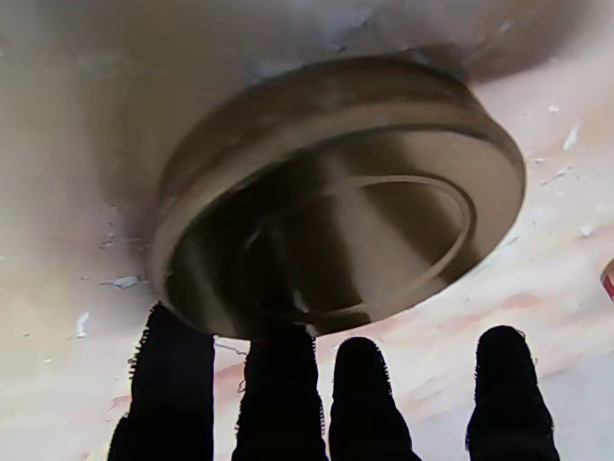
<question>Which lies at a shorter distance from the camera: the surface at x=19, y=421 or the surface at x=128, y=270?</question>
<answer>The surface at x=128, y=270</answer>
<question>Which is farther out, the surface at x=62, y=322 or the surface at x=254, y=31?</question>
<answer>The surface at x=62, y=322</answer>
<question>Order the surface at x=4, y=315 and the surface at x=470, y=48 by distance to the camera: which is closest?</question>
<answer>The surface at x=470, y=48</answer>
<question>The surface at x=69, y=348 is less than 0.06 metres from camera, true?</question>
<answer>No</answer>
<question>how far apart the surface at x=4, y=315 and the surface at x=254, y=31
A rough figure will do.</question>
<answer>~0.10 metres</answer>
